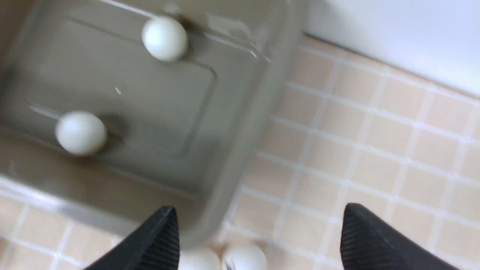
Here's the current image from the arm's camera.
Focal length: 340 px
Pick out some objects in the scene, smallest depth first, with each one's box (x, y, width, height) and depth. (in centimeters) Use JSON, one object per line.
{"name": "white ball", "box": [56, 111, 51, 45], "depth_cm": 29.7}
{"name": "white ball", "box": [142, 16, 46, 46], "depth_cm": 31.2}

